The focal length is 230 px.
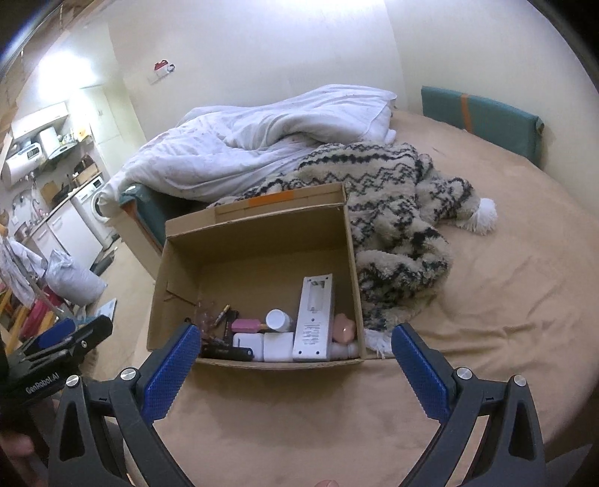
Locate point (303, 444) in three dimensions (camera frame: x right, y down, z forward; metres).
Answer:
(0.006, 0.218, 0.209)

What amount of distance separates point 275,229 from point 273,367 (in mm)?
187

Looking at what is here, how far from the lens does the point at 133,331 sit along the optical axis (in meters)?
1.042

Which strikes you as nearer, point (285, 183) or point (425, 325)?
point (425, 325)

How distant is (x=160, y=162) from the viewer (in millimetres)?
516

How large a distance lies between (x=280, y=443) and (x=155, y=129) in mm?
1999

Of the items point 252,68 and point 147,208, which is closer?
point 147,208

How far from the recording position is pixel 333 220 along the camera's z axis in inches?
11.85

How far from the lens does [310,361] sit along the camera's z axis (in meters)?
0.263

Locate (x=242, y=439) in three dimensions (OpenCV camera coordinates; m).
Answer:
(-0.071, 0.229, 0.223)

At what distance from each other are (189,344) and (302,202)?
1.290ft

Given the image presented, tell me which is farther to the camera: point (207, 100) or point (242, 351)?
point (207, 100)

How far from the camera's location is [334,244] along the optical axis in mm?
362

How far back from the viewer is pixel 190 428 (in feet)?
0.783

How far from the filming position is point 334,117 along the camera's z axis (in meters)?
0.652

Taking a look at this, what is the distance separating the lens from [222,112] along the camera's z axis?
1192 mm

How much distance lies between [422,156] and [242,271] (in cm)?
51.3

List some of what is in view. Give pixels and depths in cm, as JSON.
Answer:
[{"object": "white remote control", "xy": [313, 318], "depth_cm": 29.0}, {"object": "tan bedsheet", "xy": [468, 337], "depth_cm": 23.8}, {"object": "pink block", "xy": [245, 325], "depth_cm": 32.7}, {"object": "white bottle", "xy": [279, 319], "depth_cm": 29.0}, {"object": "open cardboard box", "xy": [258, 239], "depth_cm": 34.6}, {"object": "patterned fleece blanket", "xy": [392, 194], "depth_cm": 39.2}]
